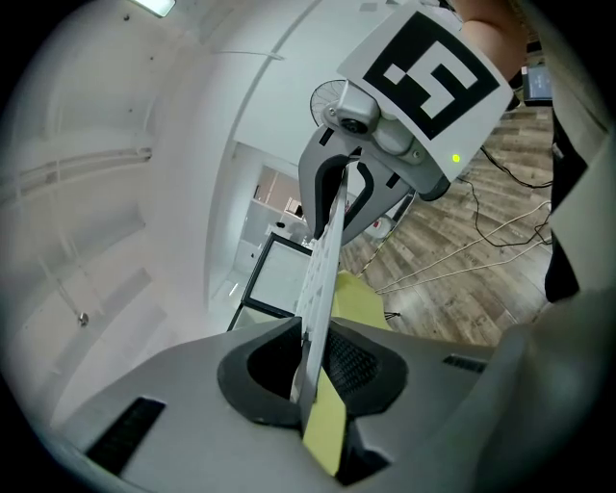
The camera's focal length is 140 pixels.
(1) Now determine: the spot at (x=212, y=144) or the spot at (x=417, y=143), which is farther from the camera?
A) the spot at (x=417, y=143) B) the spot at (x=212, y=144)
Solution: B) the spot at (x=212, y=144)
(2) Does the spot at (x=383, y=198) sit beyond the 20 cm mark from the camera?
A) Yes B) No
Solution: B) No
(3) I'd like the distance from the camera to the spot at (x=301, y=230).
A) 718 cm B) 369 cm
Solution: B) 369 cm
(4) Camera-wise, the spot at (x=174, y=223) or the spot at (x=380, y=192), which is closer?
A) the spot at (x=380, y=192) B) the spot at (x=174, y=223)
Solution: A) the spot at (x=380, y=192)
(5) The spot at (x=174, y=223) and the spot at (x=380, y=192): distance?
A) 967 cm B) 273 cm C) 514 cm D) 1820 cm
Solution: B) 273 cm
